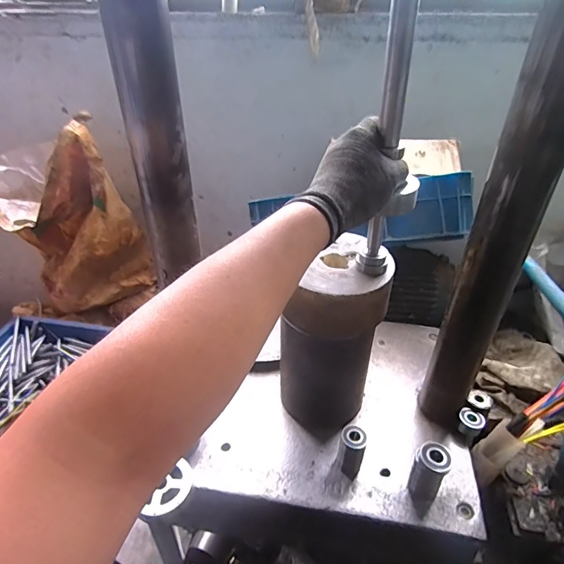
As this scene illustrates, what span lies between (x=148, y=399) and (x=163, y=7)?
0.360 m

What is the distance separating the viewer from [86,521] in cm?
20.2

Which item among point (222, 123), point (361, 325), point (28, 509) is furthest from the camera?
point (222, 123)

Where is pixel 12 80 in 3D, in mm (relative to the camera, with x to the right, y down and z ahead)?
(-716, -536, 1083)

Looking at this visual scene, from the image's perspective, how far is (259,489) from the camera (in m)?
0.541

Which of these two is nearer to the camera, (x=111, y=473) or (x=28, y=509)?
(x=28, y=509)

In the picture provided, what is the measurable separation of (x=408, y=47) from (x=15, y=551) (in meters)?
0.447

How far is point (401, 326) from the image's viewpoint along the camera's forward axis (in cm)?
81.5

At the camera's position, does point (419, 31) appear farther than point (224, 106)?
No

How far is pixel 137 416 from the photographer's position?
228mm

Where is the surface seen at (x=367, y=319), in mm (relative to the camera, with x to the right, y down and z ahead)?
(105, 47, 502)

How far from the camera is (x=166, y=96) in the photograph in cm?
43.1

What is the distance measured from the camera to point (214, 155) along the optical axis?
44.75 inches

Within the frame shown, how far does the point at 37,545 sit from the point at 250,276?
19.0cm

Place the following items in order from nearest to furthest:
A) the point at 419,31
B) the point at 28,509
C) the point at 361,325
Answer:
the point at 28,509, the point at 361,325, the point at 419,31

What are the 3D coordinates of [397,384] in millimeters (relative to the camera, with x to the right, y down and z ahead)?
(193, 171, 682)

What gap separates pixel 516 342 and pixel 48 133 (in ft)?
4.457

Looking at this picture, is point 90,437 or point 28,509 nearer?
point 28,509

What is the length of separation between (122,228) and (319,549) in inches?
36.07

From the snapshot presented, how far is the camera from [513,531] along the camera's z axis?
59.0 cm

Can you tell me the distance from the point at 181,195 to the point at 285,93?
0.635 metres

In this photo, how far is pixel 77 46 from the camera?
1.013 m

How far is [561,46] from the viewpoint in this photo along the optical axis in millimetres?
337
